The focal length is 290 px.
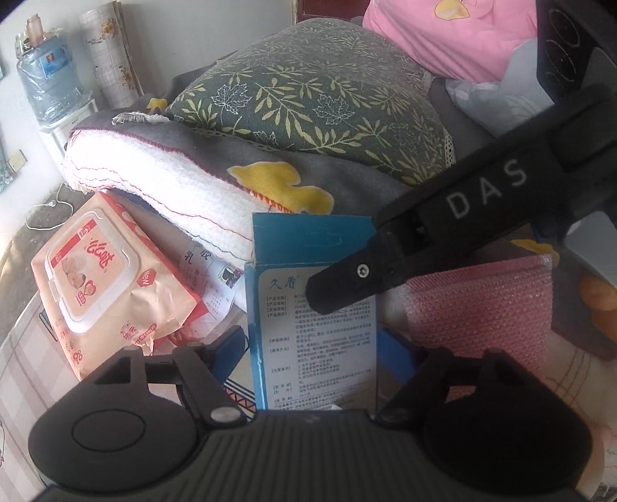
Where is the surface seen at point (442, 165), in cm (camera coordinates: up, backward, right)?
(9.1, -23.8, 12.1)

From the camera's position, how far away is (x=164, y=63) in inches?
47.79

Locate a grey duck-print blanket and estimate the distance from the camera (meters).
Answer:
(347, 178), 0.173 meters

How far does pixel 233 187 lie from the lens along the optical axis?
159 mm

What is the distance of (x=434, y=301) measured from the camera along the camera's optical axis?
5.24 inches

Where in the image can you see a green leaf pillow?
(319, 108)

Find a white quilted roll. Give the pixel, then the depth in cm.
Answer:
[162,185], 17.2 cm

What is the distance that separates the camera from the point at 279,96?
211 mm

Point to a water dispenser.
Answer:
[50,77]

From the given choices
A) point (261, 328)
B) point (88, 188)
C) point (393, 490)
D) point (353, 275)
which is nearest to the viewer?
point (393, 490)

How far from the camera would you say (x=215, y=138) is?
185 mm

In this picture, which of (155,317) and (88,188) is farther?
(88,188)

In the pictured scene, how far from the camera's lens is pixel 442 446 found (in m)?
0.046

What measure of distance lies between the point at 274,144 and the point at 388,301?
147mm

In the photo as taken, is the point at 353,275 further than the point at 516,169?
Yes

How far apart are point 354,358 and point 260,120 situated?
18.6cm

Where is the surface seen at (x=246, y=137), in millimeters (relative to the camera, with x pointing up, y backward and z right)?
(101, -213, -53)

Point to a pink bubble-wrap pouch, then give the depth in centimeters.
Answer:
(486, 304), 12.2 centimeters

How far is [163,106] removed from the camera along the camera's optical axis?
0.856 ft

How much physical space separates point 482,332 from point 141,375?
14.6 cm

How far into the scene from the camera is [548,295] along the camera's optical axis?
0.362 feet

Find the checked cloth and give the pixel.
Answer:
(23, 347)

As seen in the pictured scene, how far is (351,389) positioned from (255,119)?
0.204 metres
